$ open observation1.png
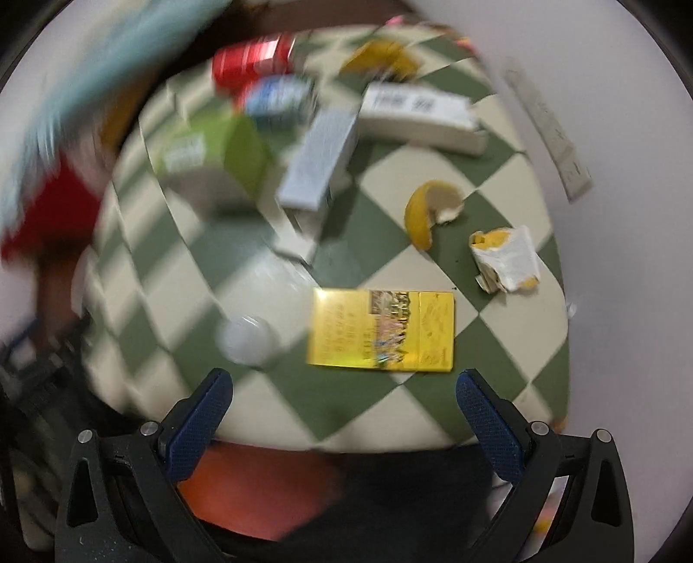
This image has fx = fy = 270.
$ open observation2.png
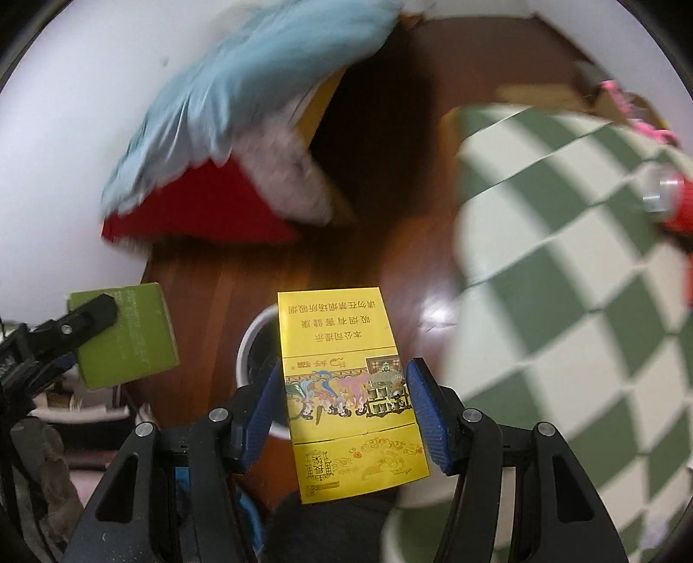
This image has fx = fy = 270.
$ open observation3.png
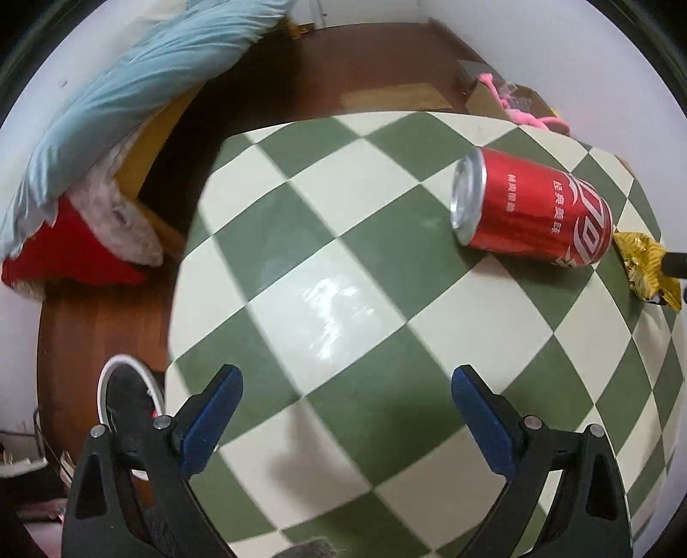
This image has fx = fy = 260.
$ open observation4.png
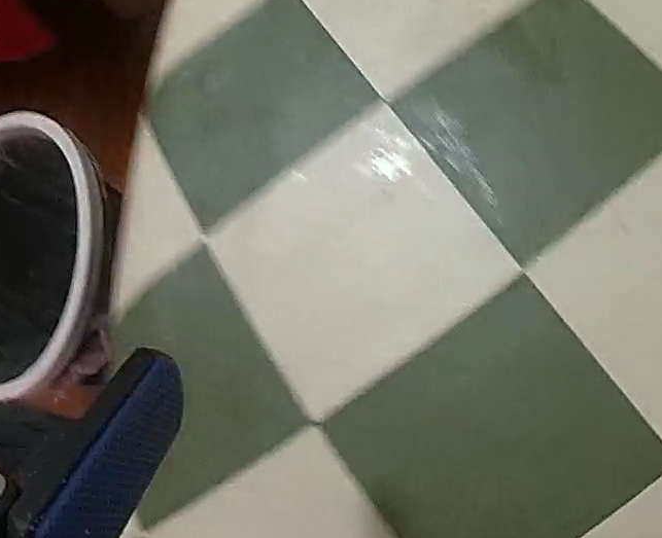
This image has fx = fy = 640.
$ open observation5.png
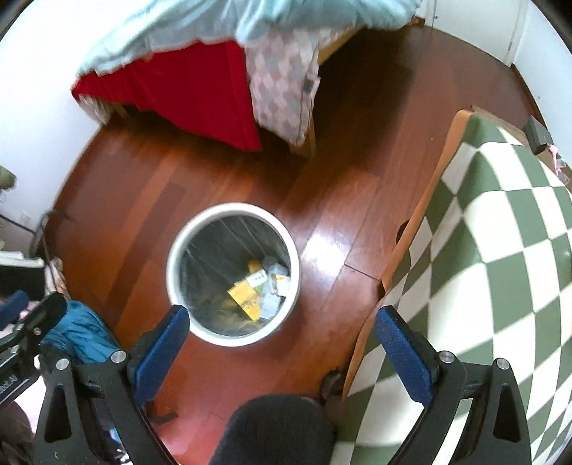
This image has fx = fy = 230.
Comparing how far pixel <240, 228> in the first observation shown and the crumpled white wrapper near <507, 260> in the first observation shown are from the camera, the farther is pixel <240, 228> in the first observation shown.
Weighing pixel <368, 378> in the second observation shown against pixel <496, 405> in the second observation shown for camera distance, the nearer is pixel <368, 378> in the second observation shown.
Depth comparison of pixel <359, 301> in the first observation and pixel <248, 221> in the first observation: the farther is pixel <248, 221> in the first observation.
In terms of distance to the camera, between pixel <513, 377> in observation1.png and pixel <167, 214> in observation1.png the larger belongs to pixel <167, 214> in observation1.png.
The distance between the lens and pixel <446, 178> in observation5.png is 29.9 cm.
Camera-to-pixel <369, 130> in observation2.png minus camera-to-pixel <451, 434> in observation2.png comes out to 85.4 cm.
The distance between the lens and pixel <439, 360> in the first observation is 16.1 cm.
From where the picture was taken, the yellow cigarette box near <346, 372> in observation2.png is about 11.0 cm away.
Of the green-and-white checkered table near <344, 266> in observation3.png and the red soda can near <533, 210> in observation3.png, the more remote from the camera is the green-and-white checkered table.
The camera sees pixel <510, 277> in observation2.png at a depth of 18.5 cm.
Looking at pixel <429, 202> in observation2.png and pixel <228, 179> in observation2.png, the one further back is pixel <429, 202> in observation2.png.
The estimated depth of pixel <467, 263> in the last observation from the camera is 17.0 cm.
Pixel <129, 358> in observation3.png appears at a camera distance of 33.7 cm.
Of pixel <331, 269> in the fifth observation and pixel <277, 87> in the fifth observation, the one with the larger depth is pixel <331, 269> in the fifth observation.
